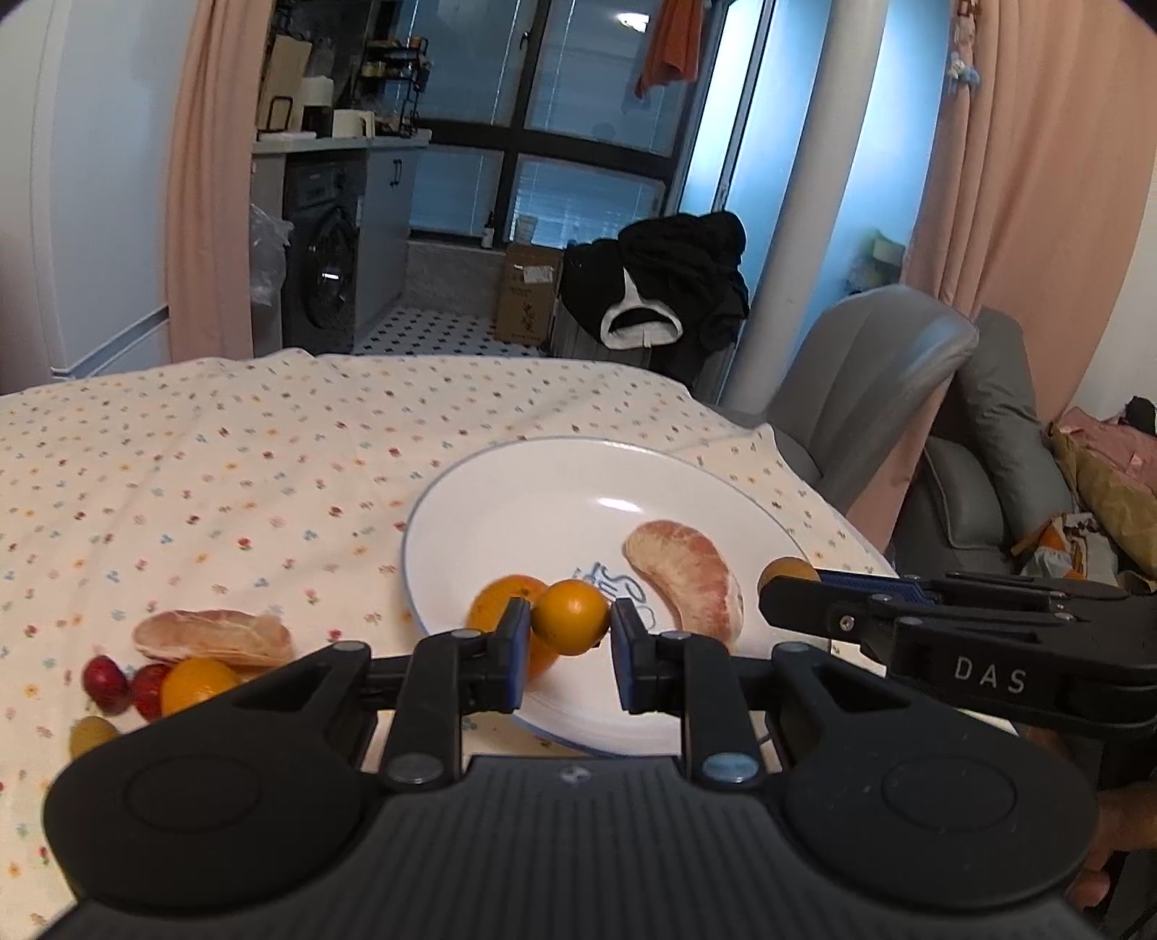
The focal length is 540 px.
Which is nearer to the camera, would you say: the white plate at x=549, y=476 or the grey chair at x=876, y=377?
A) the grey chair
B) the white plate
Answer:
B)
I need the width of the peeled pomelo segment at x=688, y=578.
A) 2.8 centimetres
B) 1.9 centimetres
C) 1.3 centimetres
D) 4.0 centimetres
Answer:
D)
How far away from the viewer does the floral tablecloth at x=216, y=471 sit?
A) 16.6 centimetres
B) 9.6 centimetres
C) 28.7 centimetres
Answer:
C)
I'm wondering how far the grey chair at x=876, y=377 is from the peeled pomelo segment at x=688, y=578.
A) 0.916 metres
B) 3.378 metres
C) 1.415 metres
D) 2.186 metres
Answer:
A)
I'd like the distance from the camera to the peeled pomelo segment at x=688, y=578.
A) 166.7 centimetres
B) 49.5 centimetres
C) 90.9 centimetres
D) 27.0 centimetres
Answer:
D)
